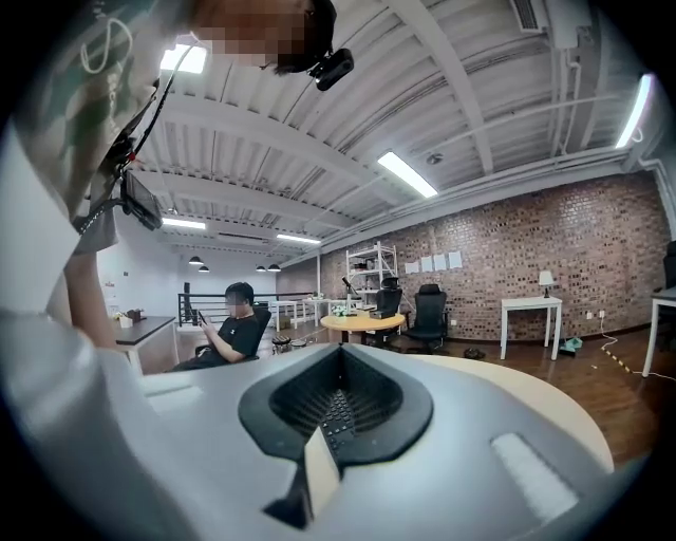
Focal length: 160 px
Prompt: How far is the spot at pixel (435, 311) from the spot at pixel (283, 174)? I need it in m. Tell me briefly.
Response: approx 3.3 m

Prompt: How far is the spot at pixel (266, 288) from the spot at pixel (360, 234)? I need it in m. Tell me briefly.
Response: approx 4.2 m

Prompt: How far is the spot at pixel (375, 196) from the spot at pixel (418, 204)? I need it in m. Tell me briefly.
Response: approx 0.9 m

